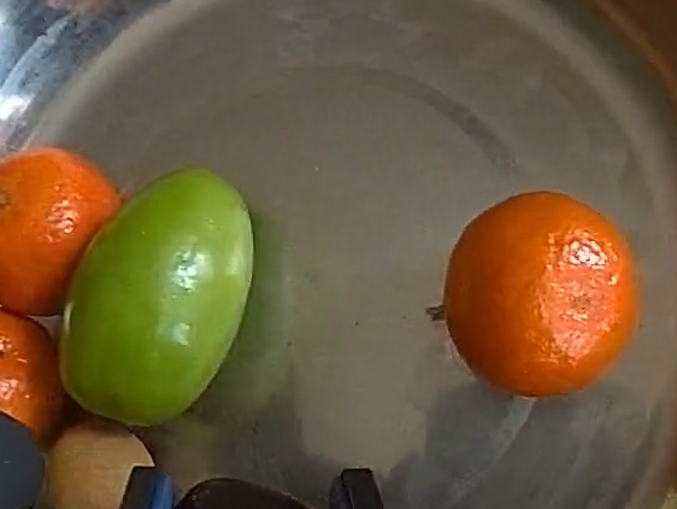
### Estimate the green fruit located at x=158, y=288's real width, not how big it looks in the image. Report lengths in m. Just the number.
0.037

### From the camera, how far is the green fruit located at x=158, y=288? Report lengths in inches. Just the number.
5.8

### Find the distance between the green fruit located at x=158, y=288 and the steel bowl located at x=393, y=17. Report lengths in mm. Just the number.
91

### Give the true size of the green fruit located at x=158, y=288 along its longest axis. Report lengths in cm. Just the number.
5.6

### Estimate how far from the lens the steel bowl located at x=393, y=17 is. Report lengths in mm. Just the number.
174

